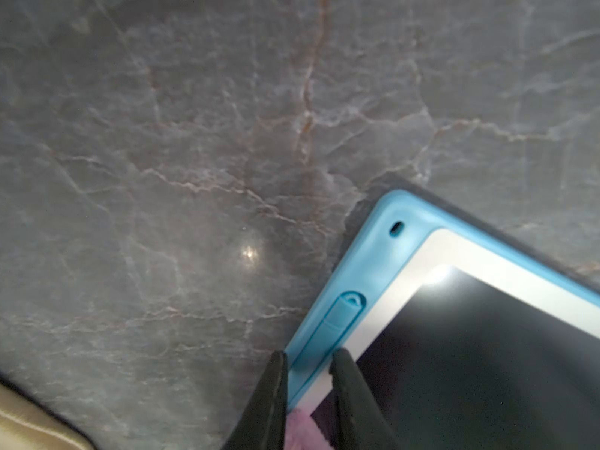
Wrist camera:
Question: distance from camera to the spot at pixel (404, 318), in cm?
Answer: 8.7

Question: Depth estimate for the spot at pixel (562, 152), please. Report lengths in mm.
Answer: 63

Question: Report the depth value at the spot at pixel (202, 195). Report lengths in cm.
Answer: 7.4

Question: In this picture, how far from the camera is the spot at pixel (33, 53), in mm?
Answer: 61

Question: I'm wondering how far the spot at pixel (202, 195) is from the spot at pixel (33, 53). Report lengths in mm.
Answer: 49

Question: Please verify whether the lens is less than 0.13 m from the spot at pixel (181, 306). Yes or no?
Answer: yes

